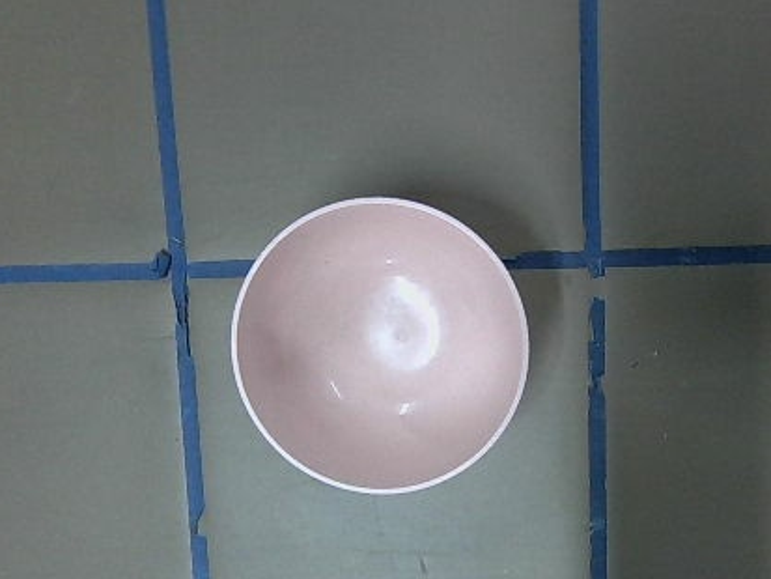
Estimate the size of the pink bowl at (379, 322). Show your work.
Physical span ≈ 14.6 cm
Opposite edges: (232, 345), (527, 345)
Apparent span = 527 − 232 = 295 px
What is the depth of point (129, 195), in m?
0.49
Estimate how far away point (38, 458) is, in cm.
51.8
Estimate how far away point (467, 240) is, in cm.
42.6
